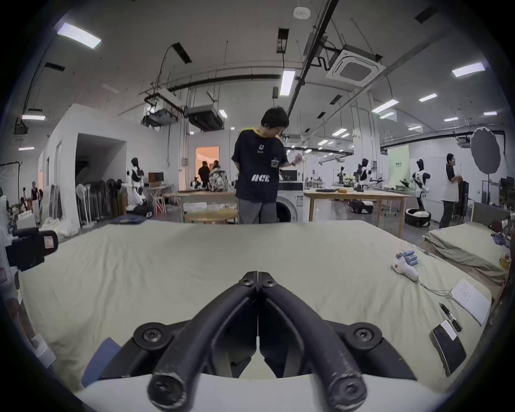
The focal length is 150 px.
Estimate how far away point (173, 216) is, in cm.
352.5
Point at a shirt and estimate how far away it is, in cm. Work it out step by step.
Position in the image: (260, 156)
Edges: (231, 159), (278, 173)
Span in the image = sqrt((278 - 231)**2 + (173 - 159)**2) = 49 px
True span ~ 44.9 cm
Distance = focal length * true span / span in the image = 150 * 44.9 / 49 = 137.4 cm
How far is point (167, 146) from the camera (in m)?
5.333
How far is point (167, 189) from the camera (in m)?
5.222
